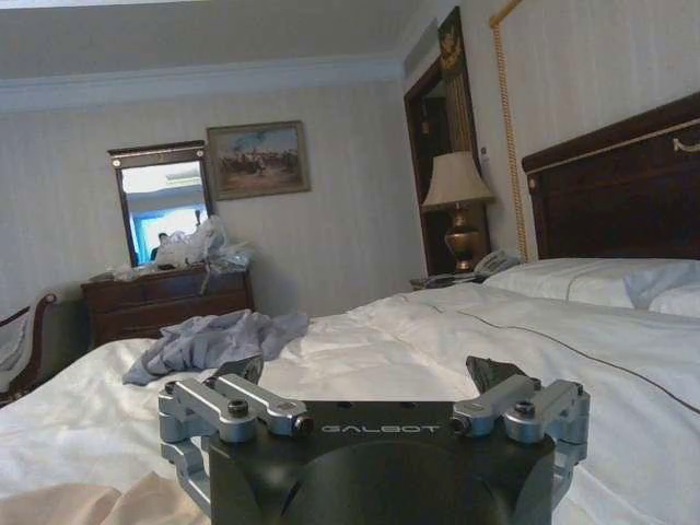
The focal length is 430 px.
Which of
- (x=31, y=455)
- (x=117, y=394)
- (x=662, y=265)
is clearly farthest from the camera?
(x=662, y=265)

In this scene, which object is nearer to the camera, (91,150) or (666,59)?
(666,59)

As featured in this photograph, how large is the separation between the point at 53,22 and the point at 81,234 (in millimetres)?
1526

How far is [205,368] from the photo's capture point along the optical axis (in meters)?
1.191

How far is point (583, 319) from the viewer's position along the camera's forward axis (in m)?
0.834

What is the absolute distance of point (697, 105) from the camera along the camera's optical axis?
1302 millimetres

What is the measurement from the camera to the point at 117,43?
2940 millimetres

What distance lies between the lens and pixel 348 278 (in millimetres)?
3826

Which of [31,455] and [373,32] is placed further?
[373,32]

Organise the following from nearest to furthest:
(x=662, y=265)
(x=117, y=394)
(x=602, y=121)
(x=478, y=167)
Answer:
(x=117, y=394)
(x=662, y=265)
(x=602, y=121)
(x=478, y=167)

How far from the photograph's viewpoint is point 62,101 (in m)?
3.352

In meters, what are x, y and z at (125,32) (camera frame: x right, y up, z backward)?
(-1.459, 1.554, -2.817)

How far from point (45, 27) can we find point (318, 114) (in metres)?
1.978

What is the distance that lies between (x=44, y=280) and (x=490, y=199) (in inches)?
133.91

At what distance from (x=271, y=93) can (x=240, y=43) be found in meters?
0.515

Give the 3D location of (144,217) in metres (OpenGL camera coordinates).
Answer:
(-1.622, 0.395, -3.461)

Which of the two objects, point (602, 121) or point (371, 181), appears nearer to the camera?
point (602, 121)

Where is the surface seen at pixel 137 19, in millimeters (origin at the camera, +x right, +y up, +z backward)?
(-1322, 1573, -2700)

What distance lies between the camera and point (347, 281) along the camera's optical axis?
382.5 centimetres

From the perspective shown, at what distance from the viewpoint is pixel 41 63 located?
304.3 centimetres

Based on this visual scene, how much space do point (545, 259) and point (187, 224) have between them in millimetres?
2732

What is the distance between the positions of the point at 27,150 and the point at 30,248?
77.3 centimetres

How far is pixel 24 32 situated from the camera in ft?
8.696
